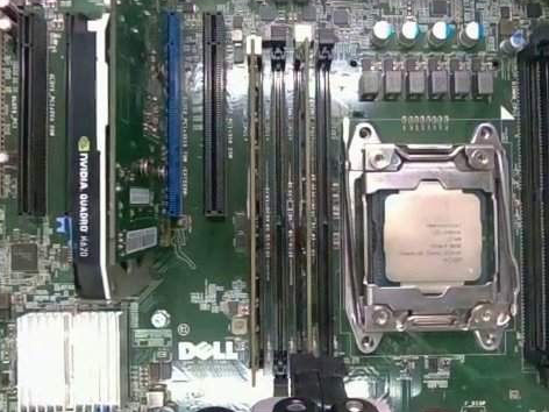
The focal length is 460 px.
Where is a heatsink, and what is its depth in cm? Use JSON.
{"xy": [68, 362], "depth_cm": 19.5}
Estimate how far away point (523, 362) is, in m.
0.208
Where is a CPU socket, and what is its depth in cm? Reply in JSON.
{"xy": [434, 233], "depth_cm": 20.2}
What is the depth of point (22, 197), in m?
0.199
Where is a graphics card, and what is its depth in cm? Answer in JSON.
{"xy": [88, 146], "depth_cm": 13.9}
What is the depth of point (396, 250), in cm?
20.2
